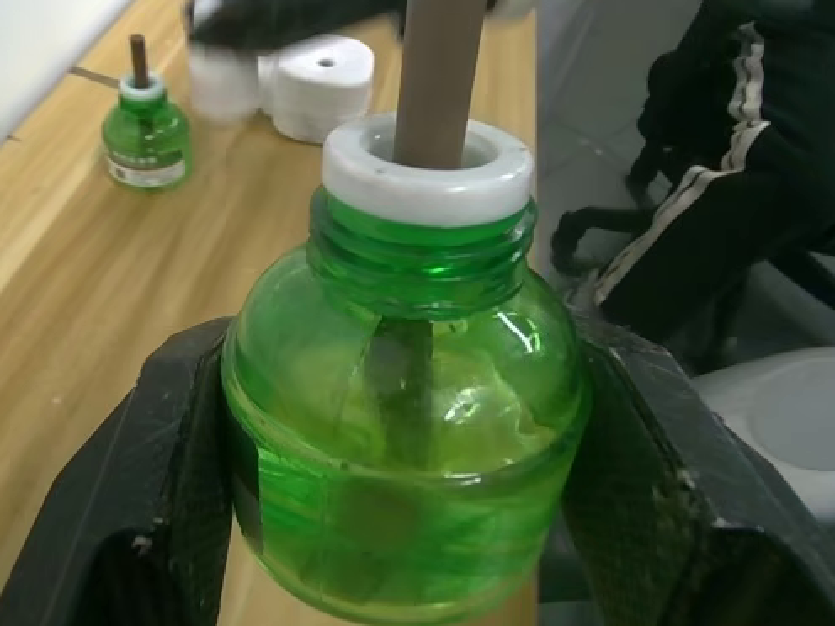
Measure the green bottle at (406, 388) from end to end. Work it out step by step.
Physical span ~ 6.0 cm
Endpoints: (380, 117), (429, 624)
Apparent span = sqrt((429 - 380)**2 + (624 - 117)**2) = 509 px
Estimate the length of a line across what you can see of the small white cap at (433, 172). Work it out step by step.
Physical span ~ 2.1 cm
Endpoints: (324, 161), (532, 182)
Apparent span = sqrt((532 - 324)**2 + (182 - 161)**2) = 209 px
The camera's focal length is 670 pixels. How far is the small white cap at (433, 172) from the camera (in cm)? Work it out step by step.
Distance = focal length * physical span / apparent span = 670 * 2.1 / 209 = 6.7 cm
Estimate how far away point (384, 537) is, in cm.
7.3
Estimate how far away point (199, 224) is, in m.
0.324
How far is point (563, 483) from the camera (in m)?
0.077
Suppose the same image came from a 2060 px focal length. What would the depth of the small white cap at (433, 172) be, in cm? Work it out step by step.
Distance = focal length * physical span / apparent span = 2060 * 2.1 / 209 = 20.7 cm
